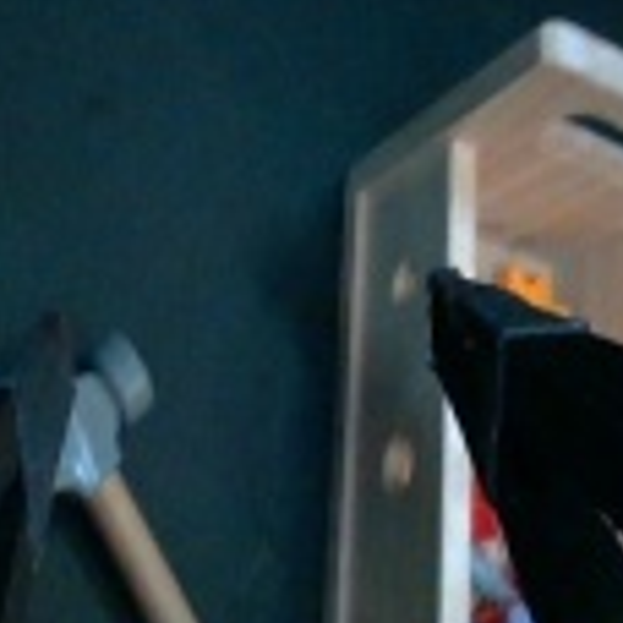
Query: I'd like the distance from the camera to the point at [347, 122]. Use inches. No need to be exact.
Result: 15 inches
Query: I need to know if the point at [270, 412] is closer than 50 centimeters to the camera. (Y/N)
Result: Y
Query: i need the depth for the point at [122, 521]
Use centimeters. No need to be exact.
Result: 30 centimeters
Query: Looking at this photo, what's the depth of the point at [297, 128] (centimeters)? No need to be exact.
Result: 37 centimeters
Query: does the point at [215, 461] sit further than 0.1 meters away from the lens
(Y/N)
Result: Y
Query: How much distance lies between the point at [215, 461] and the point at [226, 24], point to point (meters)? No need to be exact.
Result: 0.14 meters
